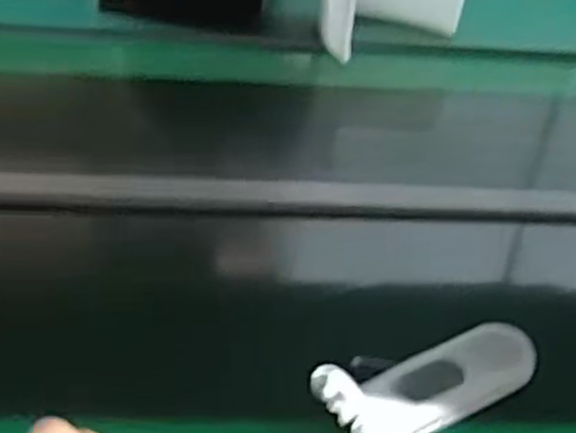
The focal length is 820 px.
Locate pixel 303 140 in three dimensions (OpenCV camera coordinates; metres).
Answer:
(0.022, -0.105, 1.160)

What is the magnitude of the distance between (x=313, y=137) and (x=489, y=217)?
0.50 m

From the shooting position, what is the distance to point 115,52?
1.19 meters

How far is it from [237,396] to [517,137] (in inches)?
29.16

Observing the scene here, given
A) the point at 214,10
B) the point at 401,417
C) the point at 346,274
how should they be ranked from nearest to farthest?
the point at 401,417, the point at 214,10, the point at 346,274

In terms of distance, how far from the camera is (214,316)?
1.21 m

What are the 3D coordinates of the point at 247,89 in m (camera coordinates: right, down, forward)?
(-0.058, -0.179, 1.179)

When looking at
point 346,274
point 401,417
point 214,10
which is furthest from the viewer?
point 346,274

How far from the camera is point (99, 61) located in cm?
119.4

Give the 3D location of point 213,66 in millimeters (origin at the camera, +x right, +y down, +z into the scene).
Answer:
(-106, -213, 1179)

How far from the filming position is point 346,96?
111.3cm

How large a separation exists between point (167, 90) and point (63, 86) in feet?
0.51

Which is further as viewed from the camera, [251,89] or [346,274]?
[346,274]

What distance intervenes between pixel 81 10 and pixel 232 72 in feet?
0.77

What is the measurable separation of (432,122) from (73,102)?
52.6cm

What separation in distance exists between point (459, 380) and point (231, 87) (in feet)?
2.37

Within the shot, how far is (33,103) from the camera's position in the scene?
1.22 metres

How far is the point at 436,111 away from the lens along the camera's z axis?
1.19 metres

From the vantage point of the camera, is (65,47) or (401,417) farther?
(65,47)

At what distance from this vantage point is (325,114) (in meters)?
1.13

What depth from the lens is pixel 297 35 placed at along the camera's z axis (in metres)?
1.14

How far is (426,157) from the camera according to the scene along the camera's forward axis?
1216 mm

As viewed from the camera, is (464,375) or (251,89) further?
(251,89)
